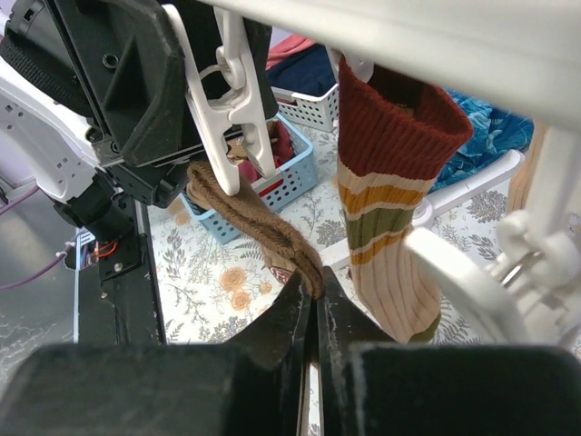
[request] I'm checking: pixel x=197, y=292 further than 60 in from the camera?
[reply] no
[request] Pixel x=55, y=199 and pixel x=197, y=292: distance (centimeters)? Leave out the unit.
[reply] 24.7
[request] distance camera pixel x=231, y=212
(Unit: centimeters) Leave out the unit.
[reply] 12.7
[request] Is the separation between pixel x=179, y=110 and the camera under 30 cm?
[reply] yes
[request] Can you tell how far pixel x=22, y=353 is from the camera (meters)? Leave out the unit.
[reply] 0.614
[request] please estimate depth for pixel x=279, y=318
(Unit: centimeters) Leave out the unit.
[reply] 9.1
